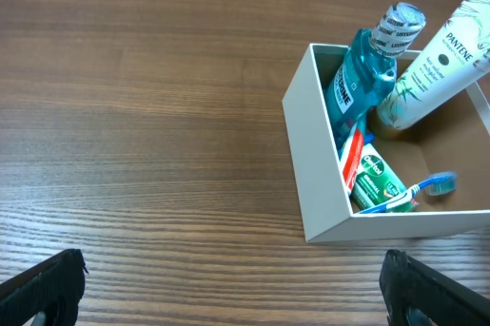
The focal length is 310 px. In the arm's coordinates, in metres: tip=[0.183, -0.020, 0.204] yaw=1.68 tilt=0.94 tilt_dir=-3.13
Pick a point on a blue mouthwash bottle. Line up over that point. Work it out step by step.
Blue mouthwash bottle: pixel (362, 85)
Spot straight below the gripper: (199, 298)
Error right in the image ~ 0.133 m
Error up in the image ~ 0.174 m
Image right, in the arm's axes = (cos(yaw), sin(yaw)) = (cos(1.68), sin(1.68)) = (-0.109, 0.994)
Image up, in the arm's axes = (-sin(yaw), cos(yaw)) = (-0.994, -0.109)
Move = error right * image right + error up * image up = 0.133 * (-0.109, 0.994) + 0.174 * (-0.994, -0.109) = (-0.187, 0.113) m
New position = tip + move = (0.183, -0.020) + (-0.187, 0.113) = (-0.004, 0.093) m
Distance to move = sqrt((-0.187)**2 + 0.113**2) = 0.218 m
Lined up before moving (within 0.02 m)? 0.218 >= 0.02, so no
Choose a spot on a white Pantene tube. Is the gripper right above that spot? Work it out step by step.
White Pantene tube: pixel (488, 30)
Spot straight below the gripper: (199, 298)
Error right in the image ~ 0.228 m
Error up in the image ~ 0.203 m
Image right, in the arm's axes = (cos(yaw), sin(yaw)) = (cos(1.68), sin(1.68)) = (-0.109, 0.994)
Image up, in the arm's axes = (-sin(yaw), cos(yaw)) = (-0.994, -0.109)
Move = error right * image right + error up * image up = 0.228 * (-0.109, 0.994) + 0.203 * (-0.994, -0.109) = (-0.227, 0.205) m
New position = tip + move = (0.183, -0.020) + (-0.227, 0.205) = (-0.044, 0.185) m
Distance to move = sqrt((-0.227)**2 + 0.205**2) = 0.306 m
Lined up (within 0.02 m)? 0.306 >= 0.02, so no
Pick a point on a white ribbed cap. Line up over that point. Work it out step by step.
White ribbed cap: pixel (396, 31)
Spot straight below the gripper: (199, 298)
Error right in the image ~ 0.138 m
Error up in the image ~ 0.188 m
Image right, in the arm's axes = (cos(yaw), sin(yaw)) = (cos(1.68), sin(1.68)) = (-0.109, 0.994)
Image up, in the arm's axes = (-sin(yaw), cos(yaw)) = (-0.994, -0.109)
Move = error right * image right + error up * image up = 0.138 * (-0.109, 0.994) + 0.188 * (-0.994, -0.109) = (-0.202, 0.117) m
New position = tip + move = (0.183, -0.020) + (-0.202, 0.117) = (-0.019, 0.097) m
Distance to move = sqrt((-0.202)**2 + 0.117**2) = 0.233 m
Lined up before moving (within 0.02 m)? 0.233 >= 0.02, so no
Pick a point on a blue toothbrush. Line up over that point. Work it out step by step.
Blue toothbrush: pixel (440, 182)
Spot straight below the gripper: (199, 298)
Error right in the image ~ 0.263 m
Error up in the image ~ 0.120 m
Image right, in the arm's axes = (cos(yaw), sin(yaw)) = (cos(1.68), sin(1.68)) = (-0.109, 0.994)
Image up, in the arm's axes = (-sin(yaw), cos(yaw)) = (-0.994, -0.109)
Move = error right * image right + error up * image up = 0.263 * (-0.109, 0.994) + 0.120 * (-0.994, -0.109) = (-0.148, 0.248) m
New position = tip + move = (0.183, -0.020) + (-0.148, 0.248) = (0.035, 0.228) m
Distance to move = sqrt((-0.148)**2 + 0.248**2) = 0.289 m
Lined up before moving (within 0.02 m)? 0.289 >= 0.02, so no
